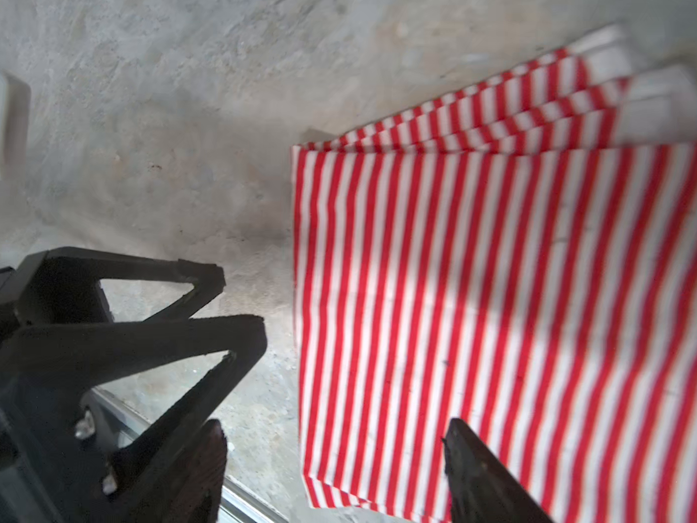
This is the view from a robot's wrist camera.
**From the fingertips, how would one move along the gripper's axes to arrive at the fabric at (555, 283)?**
10cm to the right; 1cm up; 6cm forward

